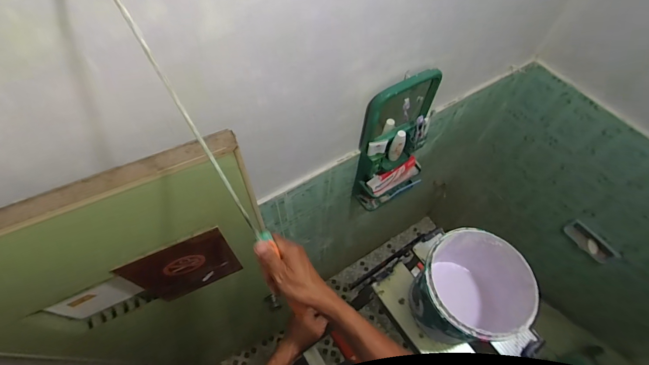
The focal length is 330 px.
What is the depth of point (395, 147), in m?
1.073
